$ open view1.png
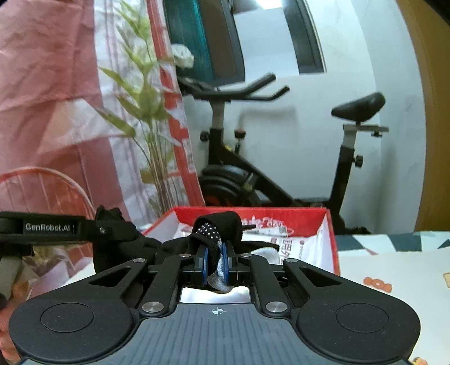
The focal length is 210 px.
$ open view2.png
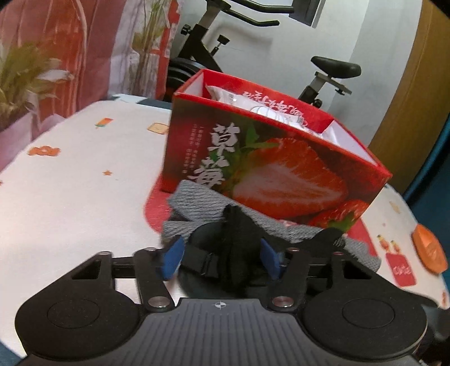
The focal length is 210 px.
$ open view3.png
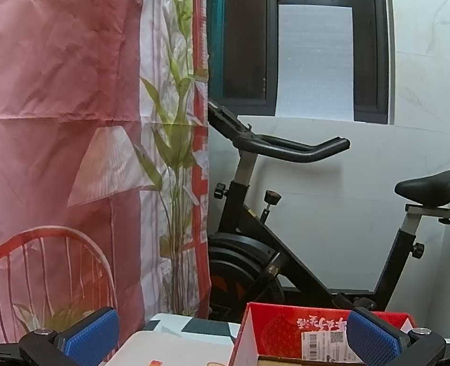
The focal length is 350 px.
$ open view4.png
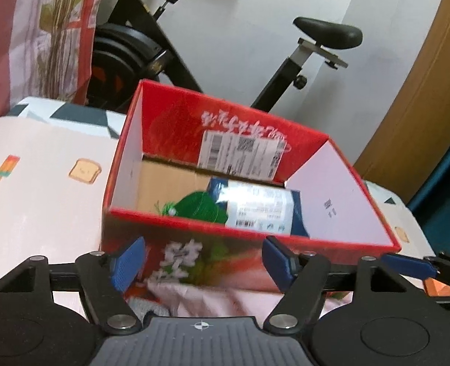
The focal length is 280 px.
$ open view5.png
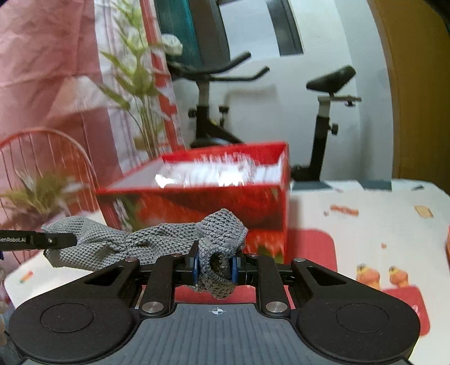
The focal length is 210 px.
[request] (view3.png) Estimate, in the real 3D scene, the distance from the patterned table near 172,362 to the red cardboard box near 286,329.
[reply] 8.8 inches
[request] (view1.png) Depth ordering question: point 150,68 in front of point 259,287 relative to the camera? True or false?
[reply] false
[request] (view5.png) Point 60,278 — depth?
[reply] 11.5 inches
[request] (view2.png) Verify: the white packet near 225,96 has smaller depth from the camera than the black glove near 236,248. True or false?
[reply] false
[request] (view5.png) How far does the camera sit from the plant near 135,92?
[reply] 26.8 inches
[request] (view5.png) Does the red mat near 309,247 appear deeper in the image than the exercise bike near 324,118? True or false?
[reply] false
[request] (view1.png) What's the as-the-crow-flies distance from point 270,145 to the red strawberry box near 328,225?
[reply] 34.6 inches
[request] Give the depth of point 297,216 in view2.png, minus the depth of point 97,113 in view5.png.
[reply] -10.8 inches
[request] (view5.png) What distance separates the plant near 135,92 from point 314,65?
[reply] 36.1 inches
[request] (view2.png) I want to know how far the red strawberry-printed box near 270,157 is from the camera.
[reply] 8.7 inches
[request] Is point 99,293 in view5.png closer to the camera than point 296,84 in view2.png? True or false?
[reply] true
